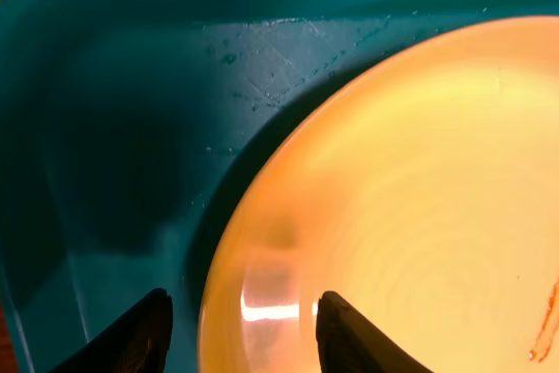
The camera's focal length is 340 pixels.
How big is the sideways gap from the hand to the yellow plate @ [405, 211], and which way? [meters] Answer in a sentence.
The lateral offset of the yellow plate @ [405, 211] from the gripper fingertips is 0.057 meters right.
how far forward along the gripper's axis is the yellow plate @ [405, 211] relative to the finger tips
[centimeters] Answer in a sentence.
In the gripper's forward direction, the gap from the tips to the yellow plate @ [405, 211] measures 3.1 centimeters.
